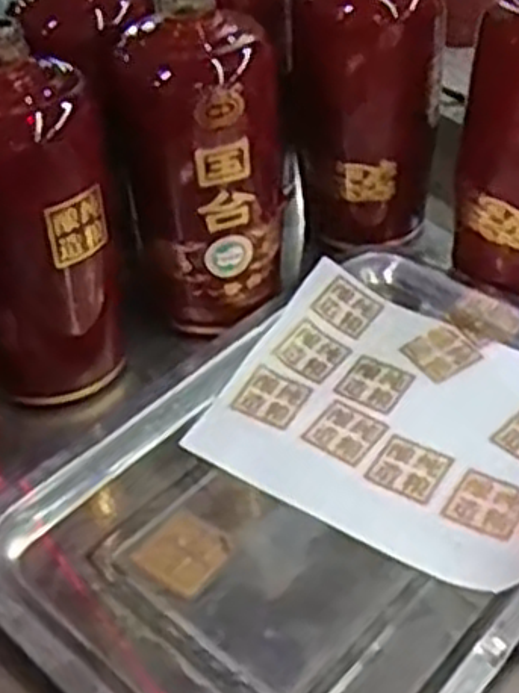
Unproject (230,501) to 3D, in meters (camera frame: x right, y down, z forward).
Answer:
(-0.013, 0.070, 0.447)

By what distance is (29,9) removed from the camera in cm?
50.9

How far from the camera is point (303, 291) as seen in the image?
0.53 metres

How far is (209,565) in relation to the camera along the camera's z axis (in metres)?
0.42

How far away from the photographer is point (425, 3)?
503 millimetres

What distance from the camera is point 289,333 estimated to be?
519 millimetres

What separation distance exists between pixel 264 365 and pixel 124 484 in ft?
0.33

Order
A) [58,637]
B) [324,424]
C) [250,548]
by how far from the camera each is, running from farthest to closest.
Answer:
[324,424] → [250,548] → [58,637]

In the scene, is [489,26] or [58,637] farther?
[489,26]

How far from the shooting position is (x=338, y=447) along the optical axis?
469 mm

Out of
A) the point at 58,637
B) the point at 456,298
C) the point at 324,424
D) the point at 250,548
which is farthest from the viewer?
the point at 456,298

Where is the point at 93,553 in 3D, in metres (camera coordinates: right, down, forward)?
(-0.073, 0.090, 0.432)

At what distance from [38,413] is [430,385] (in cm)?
20.2

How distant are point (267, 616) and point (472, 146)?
272 mm

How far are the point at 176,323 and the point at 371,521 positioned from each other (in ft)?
0.52

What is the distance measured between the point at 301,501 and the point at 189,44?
21.9 centimetres

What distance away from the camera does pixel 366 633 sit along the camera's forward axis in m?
0.39

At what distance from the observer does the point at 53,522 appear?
0.43m

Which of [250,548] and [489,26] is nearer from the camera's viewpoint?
[250,548]

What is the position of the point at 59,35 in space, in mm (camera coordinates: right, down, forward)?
(-108, -168, 504)

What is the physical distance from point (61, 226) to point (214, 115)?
0.286 ft

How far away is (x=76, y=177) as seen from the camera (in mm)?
441
